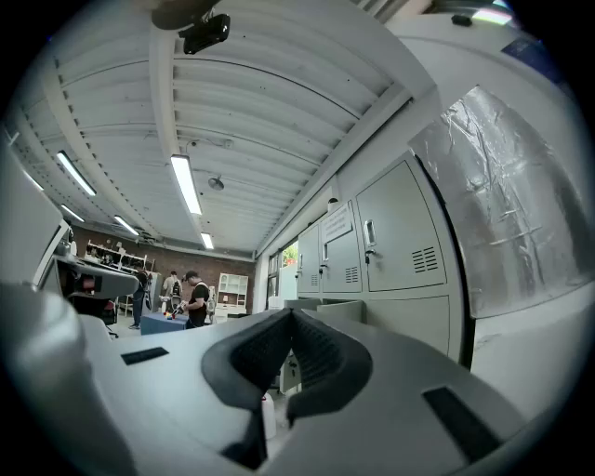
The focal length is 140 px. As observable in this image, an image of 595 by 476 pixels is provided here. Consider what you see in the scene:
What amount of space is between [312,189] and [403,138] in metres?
1.21

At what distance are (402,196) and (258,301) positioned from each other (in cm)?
443.1

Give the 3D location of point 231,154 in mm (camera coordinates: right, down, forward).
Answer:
(-792, -1053, 1512)

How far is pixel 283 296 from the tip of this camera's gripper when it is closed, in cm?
337.0

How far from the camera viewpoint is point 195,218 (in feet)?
8.73

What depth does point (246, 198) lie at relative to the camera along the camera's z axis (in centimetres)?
235.8

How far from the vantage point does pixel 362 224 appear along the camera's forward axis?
0.56 metres

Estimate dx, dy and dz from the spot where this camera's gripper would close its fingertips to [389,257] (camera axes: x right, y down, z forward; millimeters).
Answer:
(322, 10, 316)

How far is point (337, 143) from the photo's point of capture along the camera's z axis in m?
1.41

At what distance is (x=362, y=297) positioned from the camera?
487 millimetres

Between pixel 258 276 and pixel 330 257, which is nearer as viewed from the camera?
pixel 330 257

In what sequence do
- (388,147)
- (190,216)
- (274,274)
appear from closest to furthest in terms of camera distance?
1. (388,147)
2. (190,216)
3. (274,274)

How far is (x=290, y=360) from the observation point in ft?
1.57

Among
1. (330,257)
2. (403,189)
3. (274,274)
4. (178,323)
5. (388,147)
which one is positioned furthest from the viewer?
(274,274)

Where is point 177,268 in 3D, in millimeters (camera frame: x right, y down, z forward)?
(-4031, 983, 3914)

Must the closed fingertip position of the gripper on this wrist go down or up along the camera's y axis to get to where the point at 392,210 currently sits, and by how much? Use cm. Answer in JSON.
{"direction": "up", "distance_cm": 15.5}

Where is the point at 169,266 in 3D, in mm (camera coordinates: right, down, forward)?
(-4288, 921, 3810)

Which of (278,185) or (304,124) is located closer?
(304,124)

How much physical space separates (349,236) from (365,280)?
0.21 m

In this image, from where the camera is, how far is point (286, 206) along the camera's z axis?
8.529ft

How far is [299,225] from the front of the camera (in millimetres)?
2602

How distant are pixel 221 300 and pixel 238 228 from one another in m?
2.67

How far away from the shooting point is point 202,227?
3296 millimetres

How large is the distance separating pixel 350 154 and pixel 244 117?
115.8 cm

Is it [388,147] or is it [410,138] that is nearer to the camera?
[410,138]

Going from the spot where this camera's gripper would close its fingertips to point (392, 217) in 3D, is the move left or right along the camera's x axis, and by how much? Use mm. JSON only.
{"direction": "right", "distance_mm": 346}

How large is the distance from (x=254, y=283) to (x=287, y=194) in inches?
146.43
